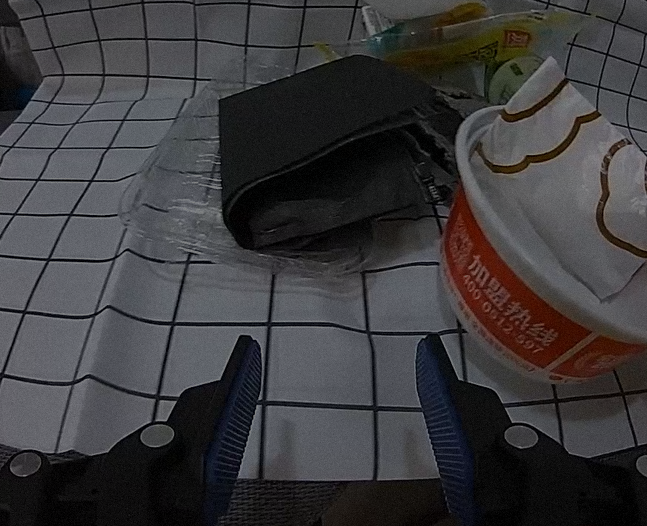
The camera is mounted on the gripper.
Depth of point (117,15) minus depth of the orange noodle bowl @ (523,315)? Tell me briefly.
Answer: Just about 0.163 m.
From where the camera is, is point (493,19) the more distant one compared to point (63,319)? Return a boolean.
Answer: true
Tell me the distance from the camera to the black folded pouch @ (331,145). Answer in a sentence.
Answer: I'd say 0.203 m.
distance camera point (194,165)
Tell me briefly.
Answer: Somewhere near 0.293 m.
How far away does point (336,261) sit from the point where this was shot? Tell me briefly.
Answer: Close to 0.239 m.
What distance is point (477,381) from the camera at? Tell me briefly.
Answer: 0.203 m, roughly.
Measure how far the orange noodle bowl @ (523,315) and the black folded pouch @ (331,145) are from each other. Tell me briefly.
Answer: About 0.111 m apart.
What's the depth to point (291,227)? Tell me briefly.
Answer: 0.210 m.
